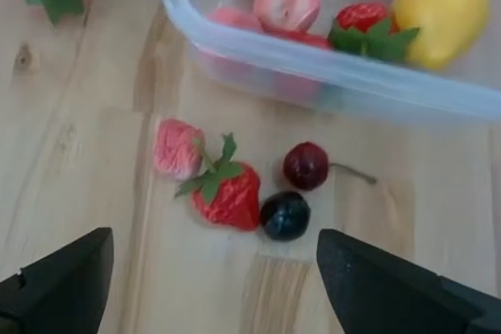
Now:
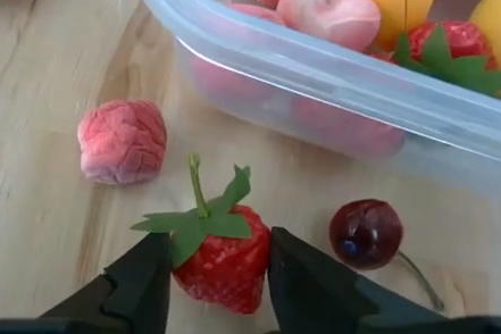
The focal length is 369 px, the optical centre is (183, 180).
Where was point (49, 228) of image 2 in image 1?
[112, 170]
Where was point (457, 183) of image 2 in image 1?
[389, 122]
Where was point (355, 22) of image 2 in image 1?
[302, 17]
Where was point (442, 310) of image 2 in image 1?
[381, 208]
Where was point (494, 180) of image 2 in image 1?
[416, 118]
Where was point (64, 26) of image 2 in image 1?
[107, 36]
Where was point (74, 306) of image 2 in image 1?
on the gripper
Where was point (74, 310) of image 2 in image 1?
on the gripper
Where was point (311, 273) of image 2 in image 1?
on the gripper
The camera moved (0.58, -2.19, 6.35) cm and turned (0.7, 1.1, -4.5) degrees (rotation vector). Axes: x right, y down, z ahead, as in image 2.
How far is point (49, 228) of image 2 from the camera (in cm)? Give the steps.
Same point in image 1: (112, 170)
Lens distortion: small
Corrected for the turn = (112, 170) rotated by (-0.7, -1.1, 4.5) degrees = (105, 169)
Disparity in y = 169 − 228 = -59 px
Pixels from centre = 169 − 180 = -11 px
Depth = (focal length × move down − pixels from centre × move ahead) ÷ disparity = (369 × (-2.19) − (-11) × 6.35) ÷ (-59) = (-808.11 − (-69.85)) ÷ (-59) = -738.26 ÷ (-59) = 12.5 cm
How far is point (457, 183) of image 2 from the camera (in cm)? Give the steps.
Same point in image 1: (389, 122)
Lens distortion: small
Corrected for the turn = (389, 122) rotated by (-0.7, -1.1, 4.5) degrees = (383, 143)
Disparity in x = 383 − 457 = -74 px
Pixels from centre = 383 − 183 = 200 px
Depth = (focal length × move right − pixels from centre × move ahead) ÷ disparity = (369 × 0.58 − 200 × 6.35) ÷ (-74) = (214.02 − 1270) ÷ (-74) = -1055.98 ÷ (-74) = 14.3 cm
